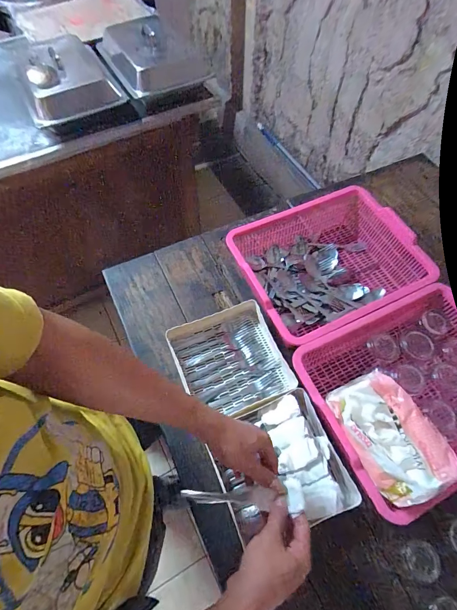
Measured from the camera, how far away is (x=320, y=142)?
1579 millimetres

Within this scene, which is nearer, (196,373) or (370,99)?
(196,373)

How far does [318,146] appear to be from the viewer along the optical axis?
63.06 inches

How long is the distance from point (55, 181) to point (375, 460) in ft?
3.438

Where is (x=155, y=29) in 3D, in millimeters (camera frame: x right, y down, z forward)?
(-228, -866, 993)

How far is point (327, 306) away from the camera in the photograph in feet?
2.440

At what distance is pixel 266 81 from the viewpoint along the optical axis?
5.874ft

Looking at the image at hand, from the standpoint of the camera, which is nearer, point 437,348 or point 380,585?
point 380,585

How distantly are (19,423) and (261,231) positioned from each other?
65.0 centimetres

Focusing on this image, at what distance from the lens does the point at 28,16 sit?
123.6cm

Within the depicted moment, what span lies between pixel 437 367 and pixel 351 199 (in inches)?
17.23

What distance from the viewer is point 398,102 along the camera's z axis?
1151 mm

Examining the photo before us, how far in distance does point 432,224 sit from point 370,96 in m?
0.617

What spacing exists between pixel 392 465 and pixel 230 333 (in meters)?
0.385

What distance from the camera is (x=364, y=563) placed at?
0.512m

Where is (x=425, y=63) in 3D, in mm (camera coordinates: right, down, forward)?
(631, -774, 1012)

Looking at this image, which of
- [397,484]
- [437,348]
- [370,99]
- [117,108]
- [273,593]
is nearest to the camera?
[273,593]

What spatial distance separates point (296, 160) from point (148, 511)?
178.6 cm

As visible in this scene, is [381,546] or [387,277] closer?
[381,546]

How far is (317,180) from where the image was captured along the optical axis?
68.48 inches

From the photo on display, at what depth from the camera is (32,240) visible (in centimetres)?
102.7

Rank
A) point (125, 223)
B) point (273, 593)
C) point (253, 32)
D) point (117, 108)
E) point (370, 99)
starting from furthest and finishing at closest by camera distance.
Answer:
point (253, 32) > point (370, 99) > point (125, 223) > point (117, 108) > point (273, 593)

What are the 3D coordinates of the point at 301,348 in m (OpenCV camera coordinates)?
(0.140, 0.084, 0.602)
